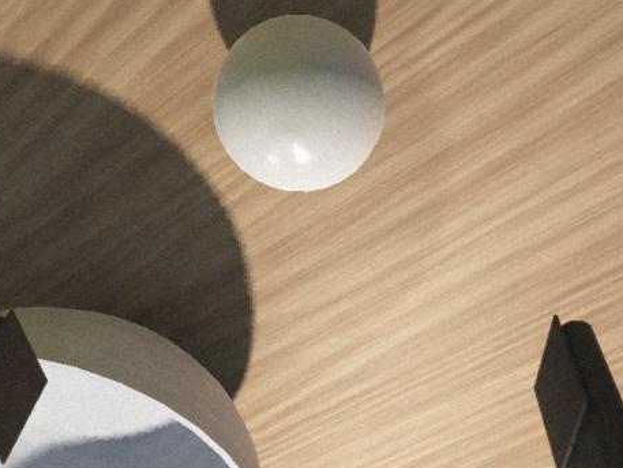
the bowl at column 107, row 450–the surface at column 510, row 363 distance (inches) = 9
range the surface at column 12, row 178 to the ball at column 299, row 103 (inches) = 6
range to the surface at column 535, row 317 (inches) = 11
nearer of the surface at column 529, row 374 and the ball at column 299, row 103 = ball at column 299, row 103
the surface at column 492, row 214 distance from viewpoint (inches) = 10
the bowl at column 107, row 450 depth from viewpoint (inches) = 13
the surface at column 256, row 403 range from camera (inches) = 12
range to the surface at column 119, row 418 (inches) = 12
